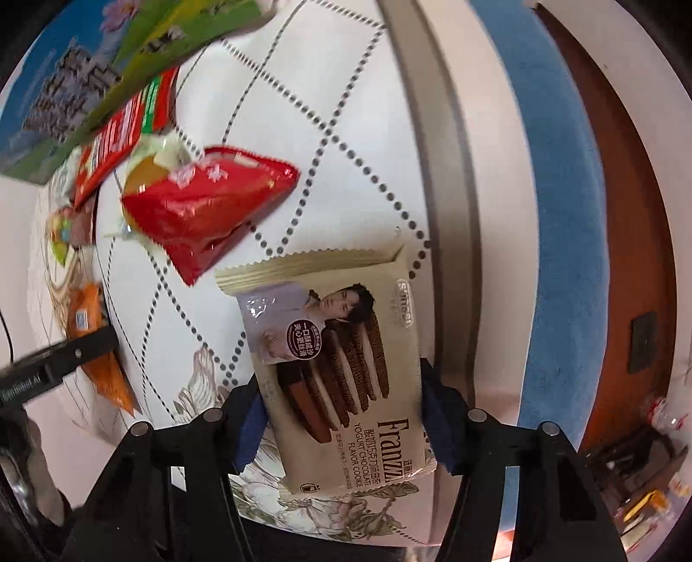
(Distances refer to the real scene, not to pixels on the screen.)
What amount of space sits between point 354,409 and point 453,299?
54 millimetres

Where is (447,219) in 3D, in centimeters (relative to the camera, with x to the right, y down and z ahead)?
(3.6, -2.5, 8.7)

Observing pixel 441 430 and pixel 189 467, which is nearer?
pixel 189 467

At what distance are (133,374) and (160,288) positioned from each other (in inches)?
3.50

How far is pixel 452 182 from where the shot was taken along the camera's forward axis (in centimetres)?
8.3

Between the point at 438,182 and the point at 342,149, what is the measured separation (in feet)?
0.124

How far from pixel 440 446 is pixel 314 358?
2.04 inches

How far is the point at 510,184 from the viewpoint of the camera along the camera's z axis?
0.076 meters

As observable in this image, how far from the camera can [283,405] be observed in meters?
0.088

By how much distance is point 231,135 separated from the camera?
101 mm

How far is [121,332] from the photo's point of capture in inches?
5.55

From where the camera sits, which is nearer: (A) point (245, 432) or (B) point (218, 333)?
(A) point (245, 432)

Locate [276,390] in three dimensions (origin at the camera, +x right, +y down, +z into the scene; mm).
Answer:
(-24, 35, 88)

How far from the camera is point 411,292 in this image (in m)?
0.089

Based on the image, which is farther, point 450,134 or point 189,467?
point 450,134

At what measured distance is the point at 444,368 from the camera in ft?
0.325

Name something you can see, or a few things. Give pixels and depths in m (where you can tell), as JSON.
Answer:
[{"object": "orange packet", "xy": [87, 320]}, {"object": "beige Franzzi cookie packet", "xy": [346, 359], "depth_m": 0.089}, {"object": "small red packet", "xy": [203, 207], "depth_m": 0.091}]

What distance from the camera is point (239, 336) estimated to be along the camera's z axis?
0.115 meters
